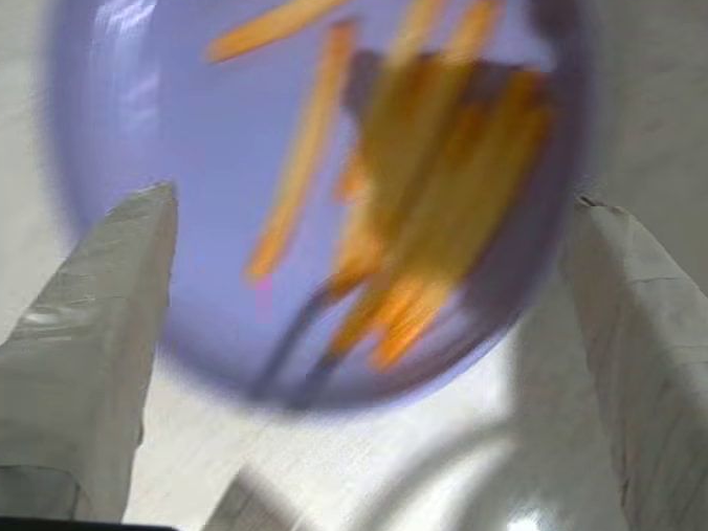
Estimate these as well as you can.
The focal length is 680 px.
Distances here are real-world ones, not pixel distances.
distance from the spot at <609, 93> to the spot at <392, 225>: 7 centimetres
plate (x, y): <180, 134>
